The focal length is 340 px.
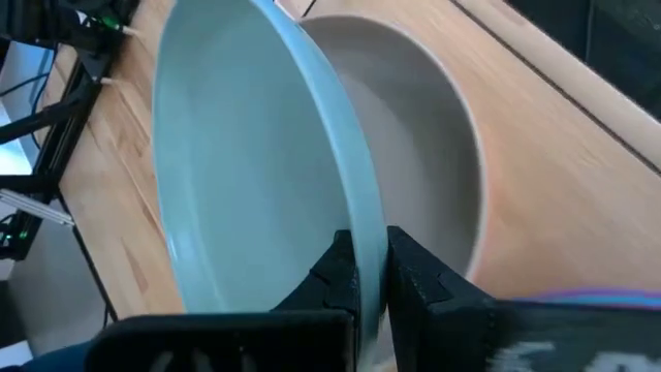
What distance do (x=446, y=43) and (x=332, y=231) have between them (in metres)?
0.12

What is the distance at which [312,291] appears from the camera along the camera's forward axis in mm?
65

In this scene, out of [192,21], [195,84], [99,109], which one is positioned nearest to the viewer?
[192,21]

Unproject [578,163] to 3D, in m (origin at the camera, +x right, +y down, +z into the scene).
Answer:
(0.109, -0.010, 0.149)

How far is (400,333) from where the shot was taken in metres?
0.09

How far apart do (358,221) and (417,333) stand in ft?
0.09

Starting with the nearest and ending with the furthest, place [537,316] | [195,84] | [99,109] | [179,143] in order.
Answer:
1. [537,316]
2. [195,84]
3. [179,143]
4. [99,109]

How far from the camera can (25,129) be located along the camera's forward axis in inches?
23.91

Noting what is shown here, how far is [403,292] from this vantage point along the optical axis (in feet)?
0.26

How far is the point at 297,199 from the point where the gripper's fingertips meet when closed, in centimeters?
6.0

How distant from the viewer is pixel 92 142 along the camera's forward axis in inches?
25.88

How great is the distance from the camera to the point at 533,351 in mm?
37

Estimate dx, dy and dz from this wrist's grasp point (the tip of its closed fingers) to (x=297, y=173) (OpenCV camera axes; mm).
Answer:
(-28, -25, 47)

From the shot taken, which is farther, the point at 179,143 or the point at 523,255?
the point at 179,143

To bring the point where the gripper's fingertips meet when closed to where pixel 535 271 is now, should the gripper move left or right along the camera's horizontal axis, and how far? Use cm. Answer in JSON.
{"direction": "right", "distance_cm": 8.5}

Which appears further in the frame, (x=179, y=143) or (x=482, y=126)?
(x=179, y=143)

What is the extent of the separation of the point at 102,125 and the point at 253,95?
0.63 m

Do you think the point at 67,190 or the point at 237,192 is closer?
the point at 237,192

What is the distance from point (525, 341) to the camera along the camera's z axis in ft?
0.12

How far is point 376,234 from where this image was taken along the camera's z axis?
85mm

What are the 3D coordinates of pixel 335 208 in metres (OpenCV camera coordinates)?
(0.000, 0.009, 0.142)

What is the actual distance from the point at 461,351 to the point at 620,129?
285mm

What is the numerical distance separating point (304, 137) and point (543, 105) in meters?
0.11

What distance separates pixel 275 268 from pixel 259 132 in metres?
0.07

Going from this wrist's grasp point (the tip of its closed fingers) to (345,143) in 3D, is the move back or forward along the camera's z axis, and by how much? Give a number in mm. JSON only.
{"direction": "back", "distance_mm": 24}

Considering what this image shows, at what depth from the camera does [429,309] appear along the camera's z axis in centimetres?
6.2

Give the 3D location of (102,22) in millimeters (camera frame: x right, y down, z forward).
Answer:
(-393, -277, 557)
